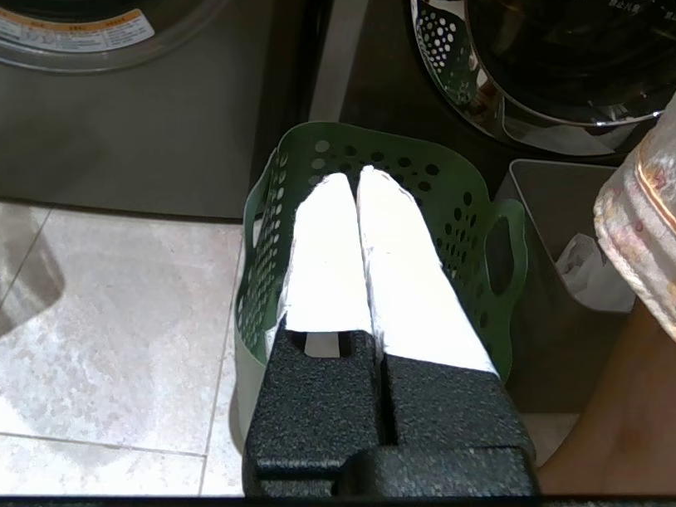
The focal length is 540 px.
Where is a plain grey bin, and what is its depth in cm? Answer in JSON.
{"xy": [564, 335], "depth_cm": 63.7}
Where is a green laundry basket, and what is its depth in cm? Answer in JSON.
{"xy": [320, 148], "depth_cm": 73.6}
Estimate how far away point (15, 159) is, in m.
0.852
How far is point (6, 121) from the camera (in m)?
0.799
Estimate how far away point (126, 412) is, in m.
0.710
